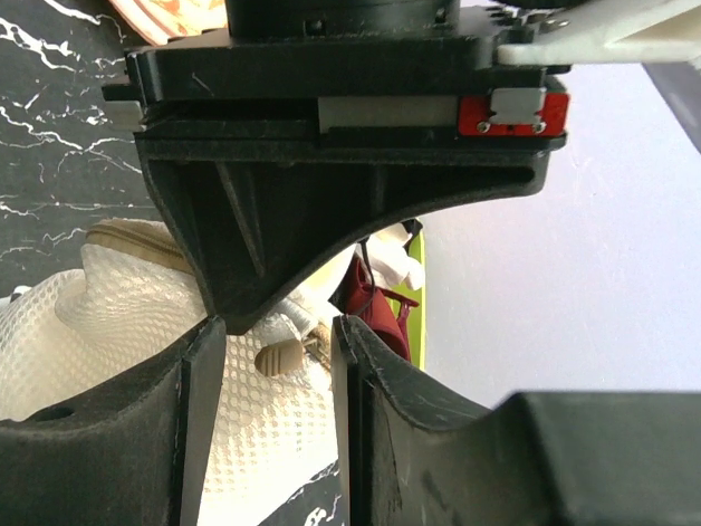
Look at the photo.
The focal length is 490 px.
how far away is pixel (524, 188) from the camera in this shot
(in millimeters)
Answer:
From where the picture was taken, pixel (524, 188) is about 108 mm away.
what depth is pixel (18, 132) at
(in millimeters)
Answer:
Relative to the camera, pixel (18, 132) sits at a depth of 292 mm.
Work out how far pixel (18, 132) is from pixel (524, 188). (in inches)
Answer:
Measured point to point, pixel (18, 132) and pixel (524, 188) are 12.6 in apart.
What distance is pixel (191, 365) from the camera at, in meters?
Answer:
The camera is separated from pixel (191, 365) by 0.101 m.
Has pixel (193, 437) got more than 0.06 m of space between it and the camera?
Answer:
Yes
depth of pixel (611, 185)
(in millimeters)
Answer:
Pixel (611, 185) has a depth from the camera of 614 mm.
